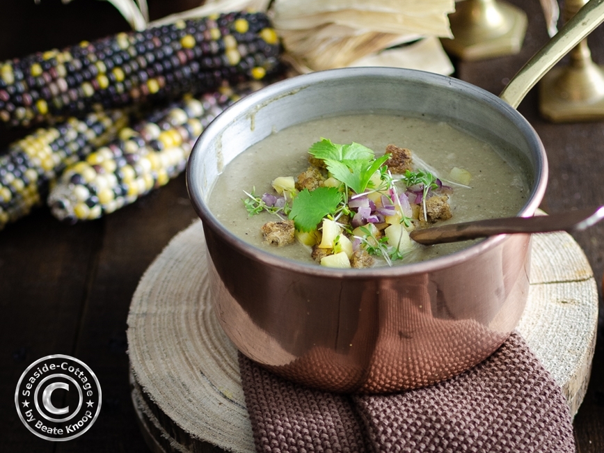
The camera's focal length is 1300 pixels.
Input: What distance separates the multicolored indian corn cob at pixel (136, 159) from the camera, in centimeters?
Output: approximately 75.1 centimeters
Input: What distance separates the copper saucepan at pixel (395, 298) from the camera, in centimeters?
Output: approximately 53.8 centimeters
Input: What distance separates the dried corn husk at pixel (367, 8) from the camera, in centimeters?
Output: approximately 79.3 centimeters
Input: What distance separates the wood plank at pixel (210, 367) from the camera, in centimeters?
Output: approximately 61.5 centimeters
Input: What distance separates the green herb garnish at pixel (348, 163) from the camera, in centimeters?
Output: approximately 59.8 centimeters
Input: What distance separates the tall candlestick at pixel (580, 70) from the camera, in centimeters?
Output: approximately 81.1 centimeters
